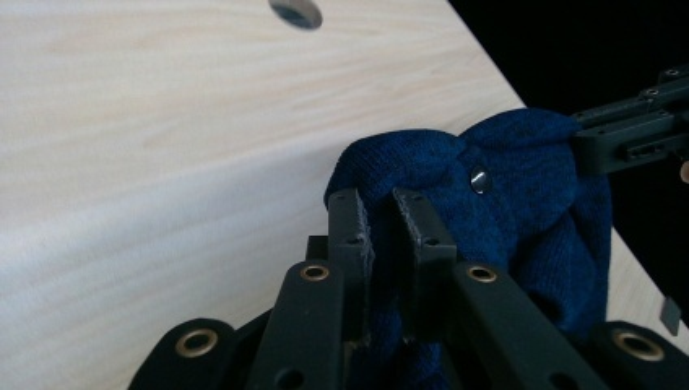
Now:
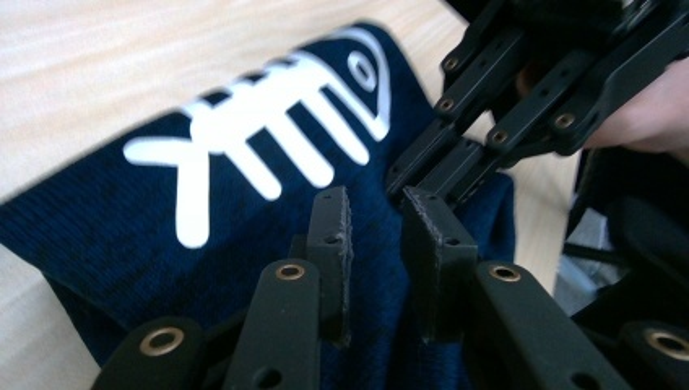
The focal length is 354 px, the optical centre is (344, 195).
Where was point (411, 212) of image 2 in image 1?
on the gripper
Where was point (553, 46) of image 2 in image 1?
out of view
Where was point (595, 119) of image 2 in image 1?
moved
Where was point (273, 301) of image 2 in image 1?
on the gripper
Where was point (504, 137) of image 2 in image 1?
moved
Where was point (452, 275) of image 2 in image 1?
on the gripper
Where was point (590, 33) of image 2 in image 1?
out of view
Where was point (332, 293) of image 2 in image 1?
on the gripper
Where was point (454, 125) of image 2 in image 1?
moved
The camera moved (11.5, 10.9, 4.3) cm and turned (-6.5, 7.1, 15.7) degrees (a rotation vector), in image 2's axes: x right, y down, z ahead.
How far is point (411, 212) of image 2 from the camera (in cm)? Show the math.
Same point in image 1: it moves with the camera, so can't triangulate
Depth by eye ≈ 9.6 cm
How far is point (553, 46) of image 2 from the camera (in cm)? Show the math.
Same point in image 1: out of view, so can't triangulate
Depth by eye ≈ 15.4 cm
